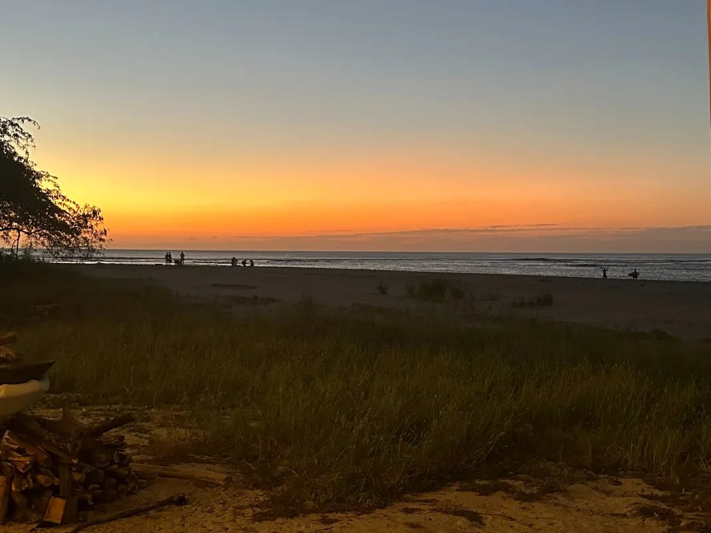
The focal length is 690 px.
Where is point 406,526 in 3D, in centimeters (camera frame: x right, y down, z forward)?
(31, 160, 425)

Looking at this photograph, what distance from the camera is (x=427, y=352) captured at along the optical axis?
30.8ft

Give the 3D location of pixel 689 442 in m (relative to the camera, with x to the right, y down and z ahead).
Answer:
(2.81, 1.48, 5.82)

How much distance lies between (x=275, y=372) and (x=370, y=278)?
111 feet

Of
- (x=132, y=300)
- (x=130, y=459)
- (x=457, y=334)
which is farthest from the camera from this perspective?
(x=132, y=300)

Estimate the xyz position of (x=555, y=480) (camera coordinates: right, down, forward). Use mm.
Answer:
(1504, 1612, 5206)

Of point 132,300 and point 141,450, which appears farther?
point 132,300

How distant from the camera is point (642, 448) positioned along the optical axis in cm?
572

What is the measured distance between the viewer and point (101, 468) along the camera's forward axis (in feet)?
15.4

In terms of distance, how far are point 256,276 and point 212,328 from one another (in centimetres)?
3113

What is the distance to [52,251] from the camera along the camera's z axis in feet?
69.0

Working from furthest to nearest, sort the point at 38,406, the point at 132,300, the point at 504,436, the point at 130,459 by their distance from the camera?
the point at 132,300, the point at 38,406, the point at 504,436, the point at 130,459

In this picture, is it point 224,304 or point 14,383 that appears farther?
point 224,304

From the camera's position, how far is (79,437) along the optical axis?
461 centimetres

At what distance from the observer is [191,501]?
4.69 m

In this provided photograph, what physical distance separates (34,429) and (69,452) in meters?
0.29

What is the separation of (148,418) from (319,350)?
3.11 meters

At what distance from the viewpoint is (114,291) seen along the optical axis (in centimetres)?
2300

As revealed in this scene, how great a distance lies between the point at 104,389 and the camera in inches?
321

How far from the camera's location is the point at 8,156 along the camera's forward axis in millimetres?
19458

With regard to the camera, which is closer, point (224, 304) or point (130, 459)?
point (130, 459)

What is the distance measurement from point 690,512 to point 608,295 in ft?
80.5

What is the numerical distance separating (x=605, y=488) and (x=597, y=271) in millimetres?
63454
